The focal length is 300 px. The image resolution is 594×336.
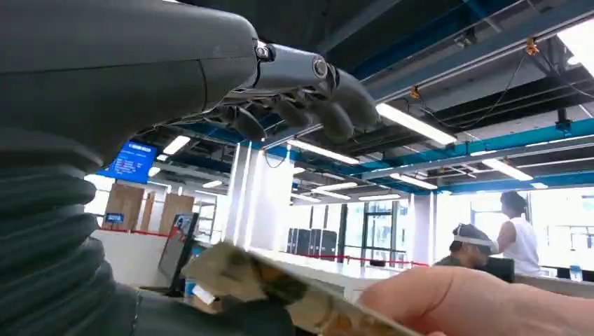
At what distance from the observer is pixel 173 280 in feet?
3.850

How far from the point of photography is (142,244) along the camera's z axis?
1.404 metres

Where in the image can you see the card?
[280,290]
